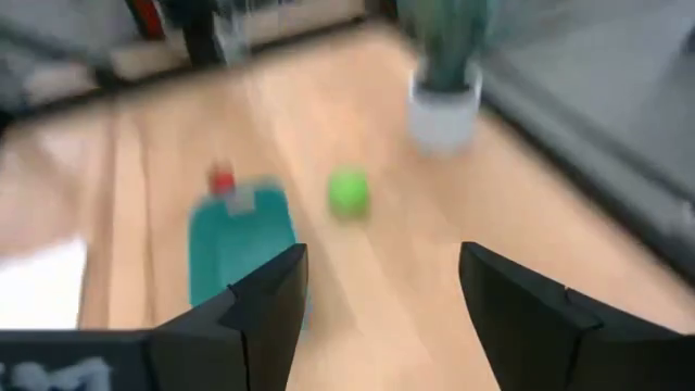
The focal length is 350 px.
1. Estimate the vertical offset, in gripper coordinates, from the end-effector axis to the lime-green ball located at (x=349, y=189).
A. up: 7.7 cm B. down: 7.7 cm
B. down: 7.7 cm
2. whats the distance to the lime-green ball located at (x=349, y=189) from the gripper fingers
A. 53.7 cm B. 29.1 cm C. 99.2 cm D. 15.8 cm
B. 29.1 cm
